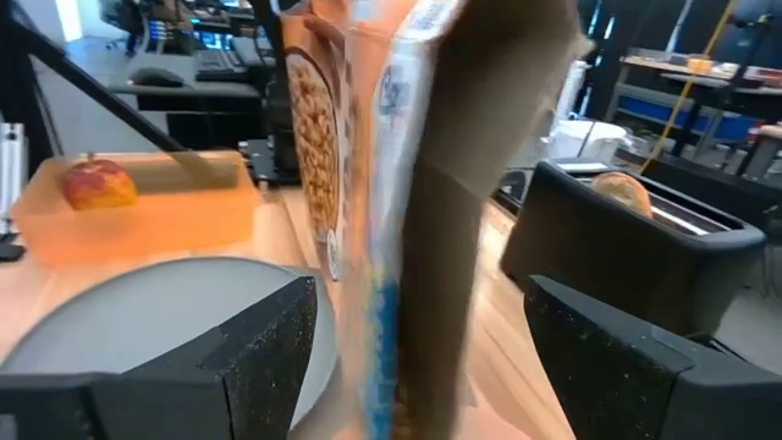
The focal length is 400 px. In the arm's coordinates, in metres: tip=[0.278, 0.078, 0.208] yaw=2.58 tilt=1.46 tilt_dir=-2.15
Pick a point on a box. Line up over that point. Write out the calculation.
Box: pixel (424, 77)
Going straight down, the gripper lands at: (403, 424)
Offset right in the image ≈ -0.008 m (as if seen from straight overhead; perspective puts the point's pixel right of the landing spot)
Offset up in the image ≈ 0.005 m
Image right, in the arm's axes = (cos(yaw), sin(yaw)) = (cos(2.58), sin(2.58)) = (-0.846, 0.533)
Image up, in the arm's axes = (-sin(yaw), cos(yaw)) = (-0.533, -0.846)
Move = offset right × image right + offset up × image up = -0.008 × (-0.846, 0.533) + 0.005 × (-0.533, -0.846) = (0.004, -0.008) m
Goal = tip + move = (0.278, 0.078) + (0.004, -0.008) = (0.282, 0.070) m
Length of the move = √(0.004² + (-0.008)²) = 0.009 m
Lined up to begin with (within 0.02 m)? 0.009 < 0.02, so yes
